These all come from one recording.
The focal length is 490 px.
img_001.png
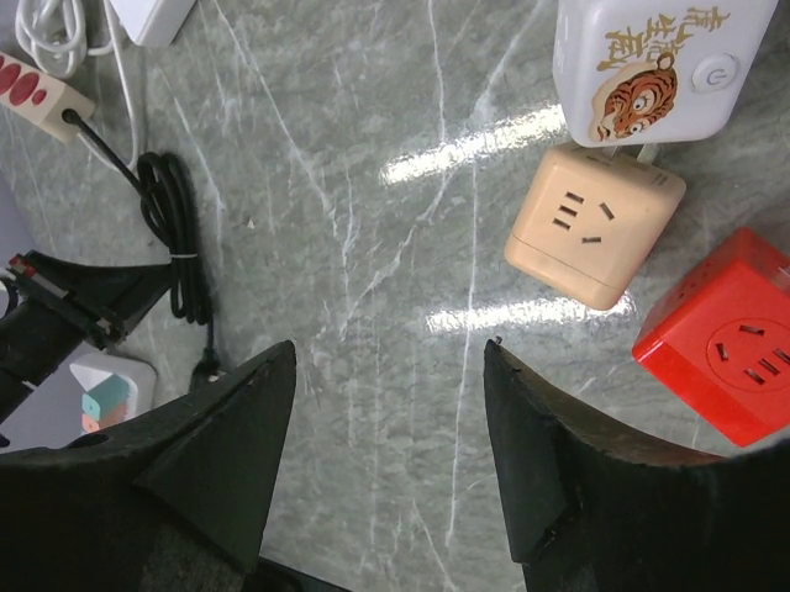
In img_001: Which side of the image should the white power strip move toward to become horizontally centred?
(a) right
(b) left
a
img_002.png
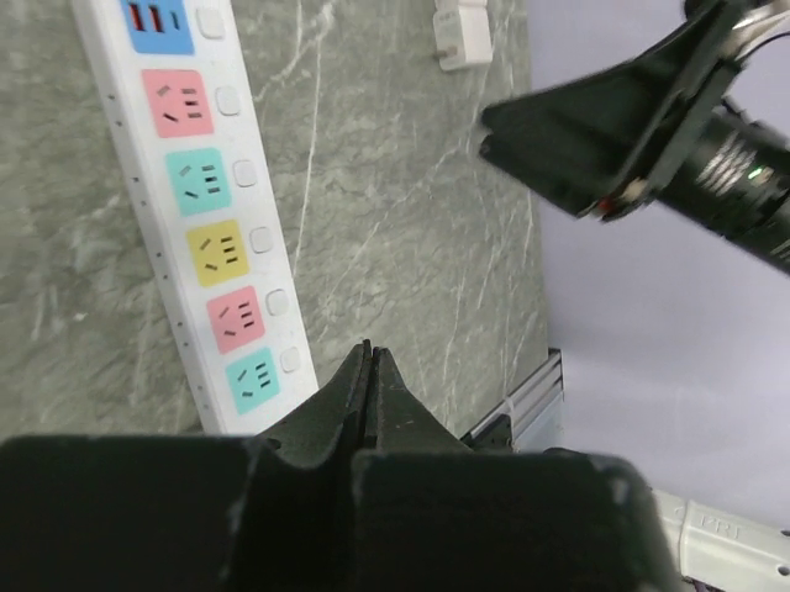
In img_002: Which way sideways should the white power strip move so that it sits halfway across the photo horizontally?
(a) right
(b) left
a
